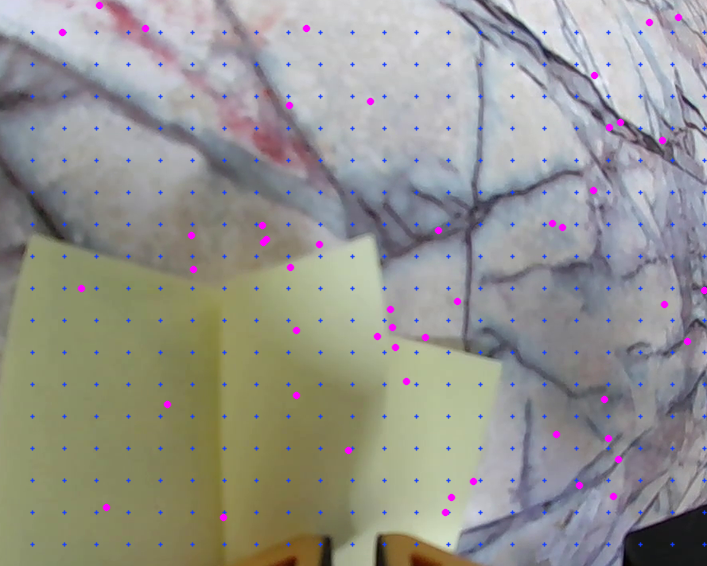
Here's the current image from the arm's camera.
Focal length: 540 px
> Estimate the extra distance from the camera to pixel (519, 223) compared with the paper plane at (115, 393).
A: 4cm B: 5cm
B
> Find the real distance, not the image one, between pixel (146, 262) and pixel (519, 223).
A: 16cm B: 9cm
B
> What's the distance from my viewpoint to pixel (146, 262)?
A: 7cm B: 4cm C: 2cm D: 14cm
A
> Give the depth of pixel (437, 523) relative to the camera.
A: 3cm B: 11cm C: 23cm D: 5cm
B
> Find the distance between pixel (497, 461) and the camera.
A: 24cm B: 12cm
B
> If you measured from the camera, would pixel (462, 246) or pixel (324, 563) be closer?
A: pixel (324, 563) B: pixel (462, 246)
A
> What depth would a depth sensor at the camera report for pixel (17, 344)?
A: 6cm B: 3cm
A
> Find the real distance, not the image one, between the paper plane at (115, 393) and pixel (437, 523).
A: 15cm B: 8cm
B
